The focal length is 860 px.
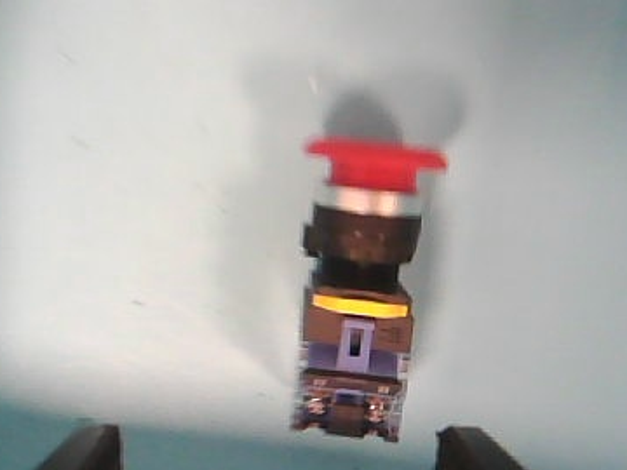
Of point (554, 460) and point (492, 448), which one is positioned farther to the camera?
point (554, 460)

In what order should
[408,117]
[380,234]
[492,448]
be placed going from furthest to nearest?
[408,117] → [380,234] → [492,448]

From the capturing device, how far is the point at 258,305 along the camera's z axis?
0.877ft

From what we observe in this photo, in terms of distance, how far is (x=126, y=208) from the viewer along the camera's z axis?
0.263m

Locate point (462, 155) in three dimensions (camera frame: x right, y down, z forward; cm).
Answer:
(4.4, -2.3, 26.0)

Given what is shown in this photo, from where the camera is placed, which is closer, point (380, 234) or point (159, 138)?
point (380, 234)

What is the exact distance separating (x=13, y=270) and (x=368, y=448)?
0.126m

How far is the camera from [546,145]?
0.850 ft

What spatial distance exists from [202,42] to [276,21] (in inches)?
0.89

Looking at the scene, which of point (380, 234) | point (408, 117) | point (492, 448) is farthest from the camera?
point (408, 117)

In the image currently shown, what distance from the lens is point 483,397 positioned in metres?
0.269

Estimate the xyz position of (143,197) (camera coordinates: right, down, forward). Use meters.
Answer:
(-0.052, -0.012, 0.263)

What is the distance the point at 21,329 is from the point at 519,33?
0.578 feet

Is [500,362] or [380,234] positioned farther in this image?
[500,362]

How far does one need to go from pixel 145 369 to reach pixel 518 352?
0.117 meters

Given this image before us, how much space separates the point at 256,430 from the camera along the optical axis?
0.271 m

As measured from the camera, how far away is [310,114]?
25.9cm

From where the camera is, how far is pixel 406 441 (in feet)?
0.886

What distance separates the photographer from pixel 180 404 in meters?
0.270

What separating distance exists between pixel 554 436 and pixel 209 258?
121 mm

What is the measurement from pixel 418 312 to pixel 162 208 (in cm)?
8.6

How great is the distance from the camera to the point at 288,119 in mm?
260

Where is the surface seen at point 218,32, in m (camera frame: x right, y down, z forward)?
(-0.028, -0.060, 0.257)
